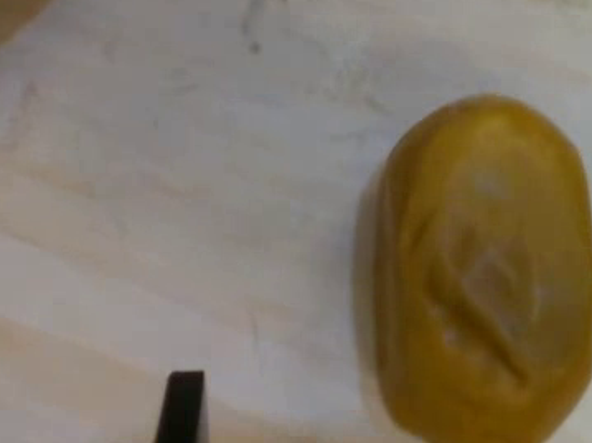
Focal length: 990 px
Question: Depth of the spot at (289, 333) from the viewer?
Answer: 294 mm

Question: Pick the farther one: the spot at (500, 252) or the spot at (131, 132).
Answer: the spot at (131, 132)

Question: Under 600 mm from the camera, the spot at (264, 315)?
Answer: yes

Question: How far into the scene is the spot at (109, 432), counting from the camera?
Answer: 295 mm

